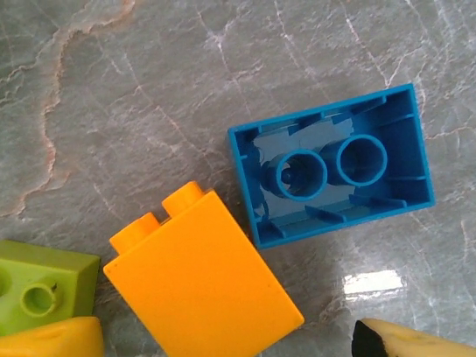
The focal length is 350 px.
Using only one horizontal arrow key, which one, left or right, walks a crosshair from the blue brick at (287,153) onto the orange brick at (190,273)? left
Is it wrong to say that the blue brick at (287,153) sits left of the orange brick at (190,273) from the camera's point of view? yes
